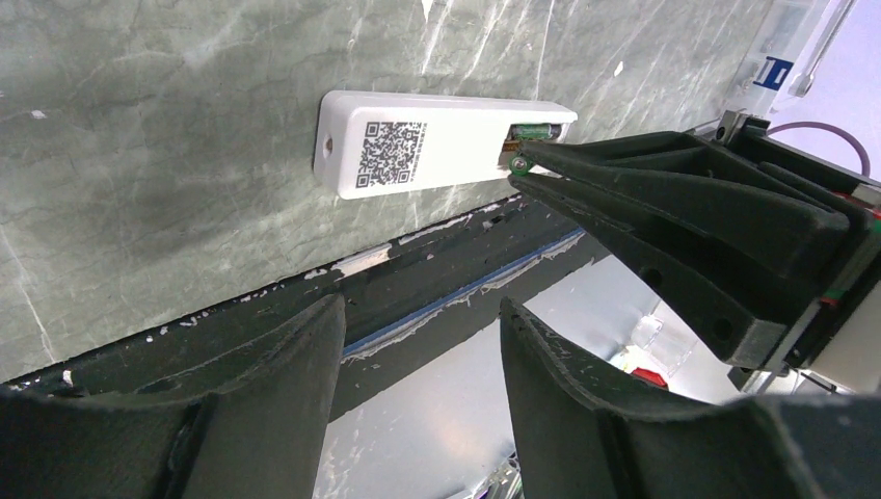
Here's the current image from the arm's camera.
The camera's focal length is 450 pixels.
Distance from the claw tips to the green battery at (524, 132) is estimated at 11.6 centimetres.
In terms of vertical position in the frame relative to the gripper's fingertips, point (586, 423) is further down.
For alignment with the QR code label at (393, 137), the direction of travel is left.
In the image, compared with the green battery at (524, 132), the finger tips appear lower.
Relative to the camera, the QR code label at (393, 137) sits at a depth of 16.5 centimetres.
